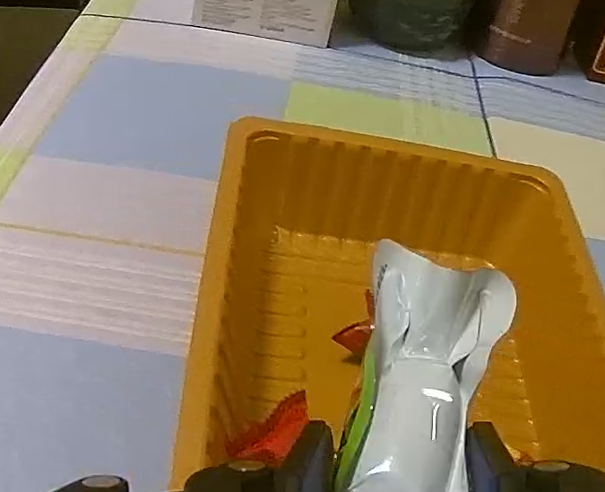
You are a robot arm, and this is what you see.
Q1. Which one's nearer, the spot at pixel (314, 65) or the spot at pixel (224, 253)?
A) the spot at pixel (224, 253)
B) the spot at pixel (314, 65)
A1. A)

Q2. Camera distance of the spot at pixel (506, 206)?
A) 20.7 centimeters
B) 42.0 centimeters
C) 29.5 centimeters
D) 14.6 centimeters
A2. B)

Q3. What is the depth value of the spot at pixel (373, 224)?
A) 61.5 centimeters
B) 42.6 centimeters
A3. B)

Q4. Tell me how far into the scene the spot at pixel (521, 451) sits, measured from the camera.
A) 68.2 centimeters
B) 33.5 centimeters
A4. B)

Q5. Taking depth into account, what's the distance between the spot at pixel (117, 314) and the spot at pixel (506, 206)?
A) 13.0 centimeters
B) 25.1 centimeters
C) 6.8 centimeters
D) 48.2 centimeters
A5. B)

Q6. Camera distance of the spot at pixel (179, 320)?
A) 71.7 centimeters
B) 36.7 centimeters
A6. B)

